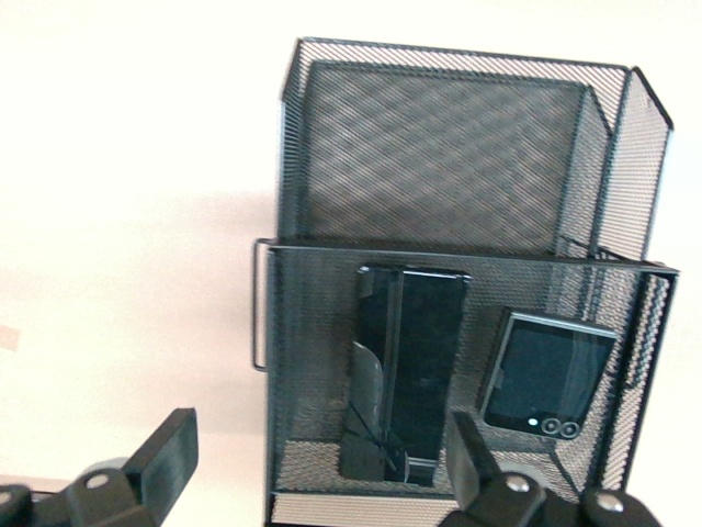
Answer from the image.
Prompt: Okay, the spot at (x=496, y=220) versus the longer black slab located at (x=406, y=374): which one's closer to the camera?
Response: the longer black slab located at (x=406, y=374)

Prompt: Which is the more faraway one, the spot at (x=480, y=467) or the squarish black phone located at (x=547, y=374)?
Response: the squarish black phone located at (x=547, y=374)

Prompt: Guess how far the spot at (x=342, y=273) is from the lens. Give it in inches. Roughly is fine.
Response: 11 inches

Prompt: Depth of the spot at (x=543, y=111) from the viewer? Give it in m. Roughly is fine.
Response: 0.38 meters

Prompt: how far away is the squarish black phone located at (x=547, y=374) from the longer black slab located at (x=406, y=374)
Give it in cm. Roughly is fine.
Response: 9 centimeters

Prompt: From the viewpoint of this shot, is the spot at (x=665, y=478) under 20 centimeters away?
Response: no

